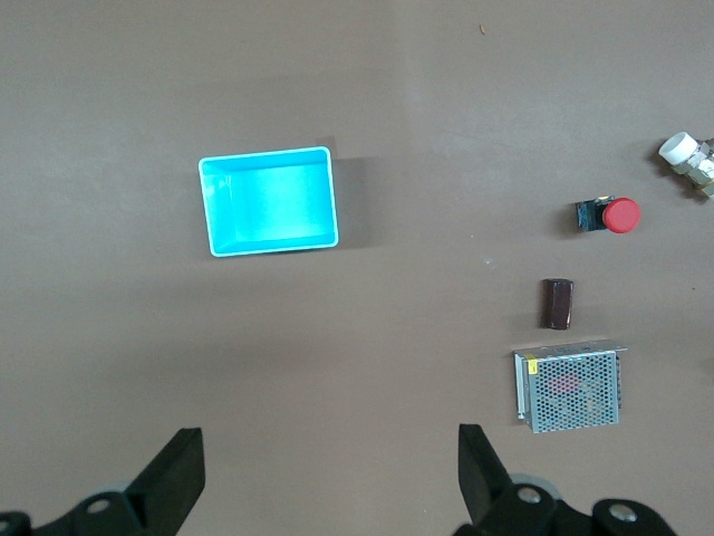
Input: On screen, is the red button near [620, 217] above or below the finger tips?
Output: above
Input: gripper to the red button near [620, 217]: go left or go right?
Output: right
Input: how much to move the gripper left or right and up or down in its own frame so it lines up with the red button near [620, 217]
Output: 290 millimeters right, then 96 millimeters up
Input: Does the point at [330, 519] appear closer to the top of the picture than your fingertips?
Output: no
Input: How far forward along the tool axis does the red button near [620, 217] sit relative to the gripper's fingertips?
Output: 308 millimeters
